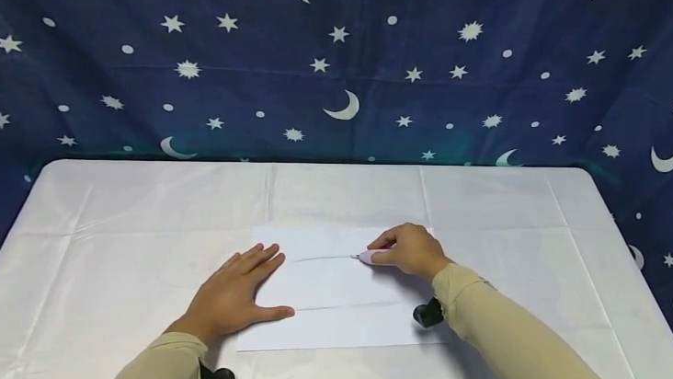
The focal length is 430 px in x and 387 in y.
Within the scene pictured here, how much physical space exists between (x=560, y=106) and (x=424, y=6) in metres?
0.33

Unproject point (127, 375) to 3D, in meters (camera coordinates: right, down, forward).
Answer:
(-0.205, 0.204, 0.452)

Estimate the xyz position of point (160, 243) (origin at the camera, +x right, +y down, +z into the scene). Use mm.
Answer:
(-269, 92, 701)

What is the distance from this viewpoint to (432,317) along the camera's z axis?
1.732ft

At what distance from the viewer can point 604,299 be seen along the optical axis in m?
0.66

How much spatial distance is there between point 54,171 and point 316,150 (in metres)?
0.44

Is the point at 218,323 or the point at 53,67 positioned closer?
the point at 218,323

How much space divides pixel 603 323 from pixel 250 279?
0.55m

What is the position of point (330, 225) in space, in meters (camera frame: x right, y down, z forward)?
(-0.008, 0.068, 0.727)

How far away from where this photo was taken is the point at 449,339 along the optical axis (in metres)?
0.61

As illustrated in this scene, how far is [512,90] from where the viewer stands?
0.70 m

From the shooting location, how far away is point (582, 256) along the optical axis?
708mm

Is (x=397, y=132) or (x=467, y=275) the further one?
(x=397, y=132)

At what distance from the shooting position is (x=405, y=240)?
59.5 cm

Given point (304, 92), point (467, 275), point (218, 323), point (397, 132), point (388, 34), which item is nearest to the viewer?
point (467, 275)

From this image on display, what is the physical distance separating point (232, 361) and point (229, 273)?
12.8 cm

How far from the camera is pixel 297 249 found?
69.2cm

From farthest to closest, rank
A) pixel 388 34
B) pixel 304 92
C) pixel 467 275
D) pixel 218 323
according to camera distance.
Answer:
pixel 304 92 > pixel 388 34 > pixel 218 323 > pixel 467 275

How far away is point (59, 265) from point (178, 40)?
1.298 feet

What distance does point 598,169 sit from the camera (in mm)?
872

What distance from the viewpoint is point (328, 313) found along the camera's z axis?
0.63 metres

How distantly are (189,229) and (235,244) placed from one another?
83 millimetres

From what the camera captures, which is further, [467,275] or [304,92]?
[304,92]
